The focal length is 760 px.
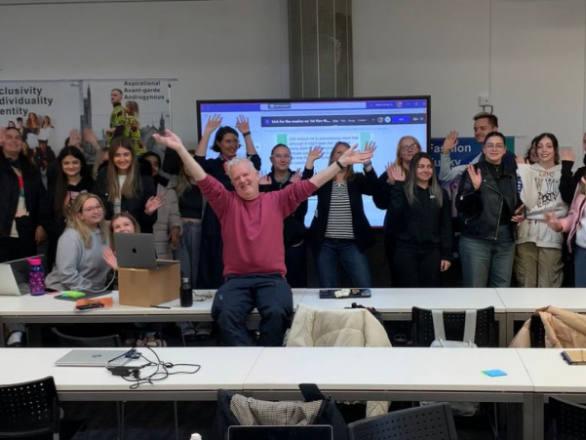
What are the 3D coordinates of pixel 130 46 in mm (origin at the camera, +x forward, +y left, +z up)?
(7968, 1689, 1803)

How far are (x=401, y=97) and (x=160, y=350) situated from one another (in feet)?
13.5

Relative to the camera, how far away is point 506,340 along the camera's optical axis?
14.8 feet

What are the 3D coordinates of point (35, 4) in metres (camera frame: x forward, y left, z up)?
(8.05, 2.68, 2.25)

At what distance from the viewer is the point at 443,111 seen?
768 centimetres

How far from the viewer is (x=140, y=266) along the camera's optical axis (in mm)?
4865

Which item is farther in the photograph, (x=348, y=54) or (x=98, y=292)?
(x=348, y=54)

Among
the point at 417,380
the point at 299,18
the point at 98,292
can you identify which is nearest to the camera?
the point at 417,380

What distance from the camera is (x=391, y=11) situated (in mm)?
7642

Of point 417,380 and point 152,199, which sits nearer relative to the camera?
point 417,380

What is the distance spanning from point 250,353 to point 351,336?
57 centimetres

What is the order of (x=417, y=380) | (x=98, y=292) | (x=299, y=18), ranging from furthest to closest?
(x=299, y=18)
(x=98, y=292)
(x=417, y=380)

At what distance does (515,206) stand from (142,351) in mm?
3207

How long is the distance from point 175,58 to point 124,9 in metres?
0.72

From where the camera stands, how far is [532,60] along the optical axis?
754 cm

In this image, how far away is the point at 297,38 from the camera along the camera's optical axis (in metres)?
7.46

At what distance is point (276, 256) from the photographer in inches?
190

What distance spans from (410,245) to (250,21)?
10.8 feet

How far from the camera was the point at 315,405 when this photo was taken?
276cm

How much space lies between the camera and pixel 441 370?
132 inches

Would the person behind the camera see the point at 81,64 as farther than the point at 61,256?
Yes

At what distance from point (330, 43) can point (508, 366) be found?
4751mm

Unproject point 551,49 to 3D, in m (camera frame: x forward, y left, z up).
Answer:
(7.52, -2.60, 1.71)
